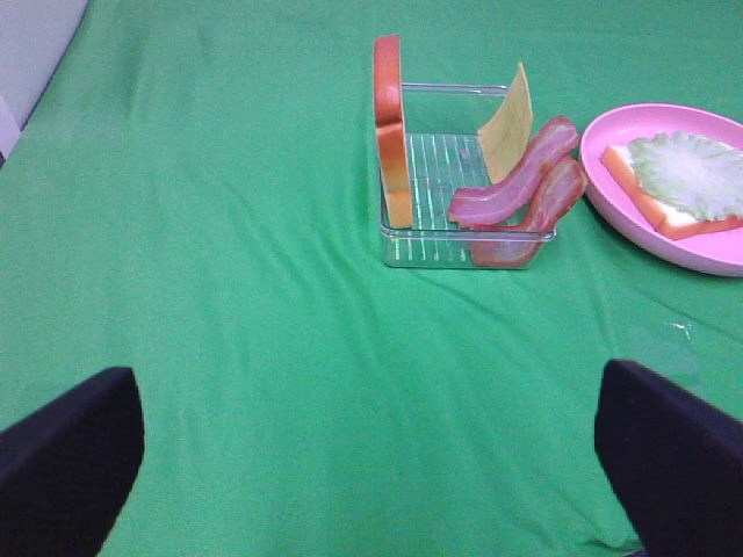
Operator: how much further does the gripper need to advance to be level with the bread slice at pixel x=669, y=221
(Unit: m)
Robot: 0.355 meters
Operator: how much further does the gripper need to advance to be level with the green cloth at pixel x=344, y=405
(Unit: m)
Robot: 0.221 meters
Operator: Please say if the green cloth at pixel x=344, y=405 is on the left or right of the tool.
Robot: left
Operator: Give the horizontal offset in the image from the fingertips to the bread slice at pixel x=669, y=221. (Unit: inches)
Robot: 10.1 inches to the right
